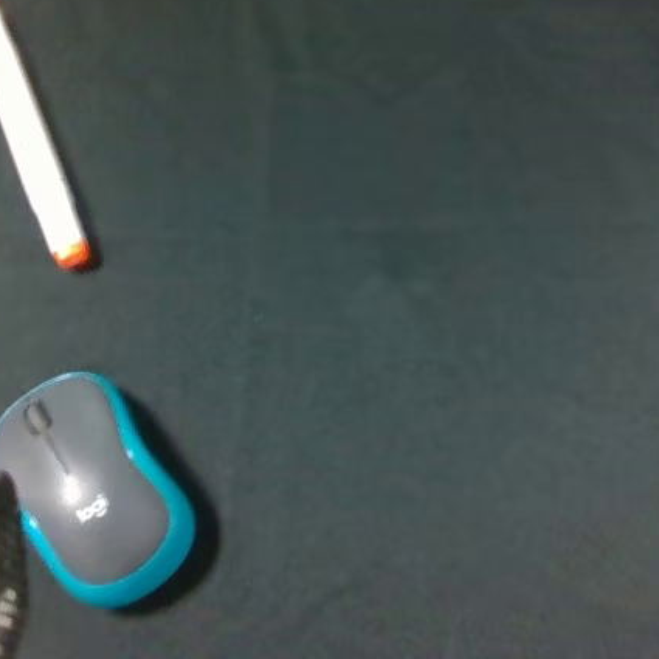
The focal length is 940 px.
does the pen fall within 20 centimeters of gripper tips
No.

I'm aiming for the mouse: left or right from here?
left

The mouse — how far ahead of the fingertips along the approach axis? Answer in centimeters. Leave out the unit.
20

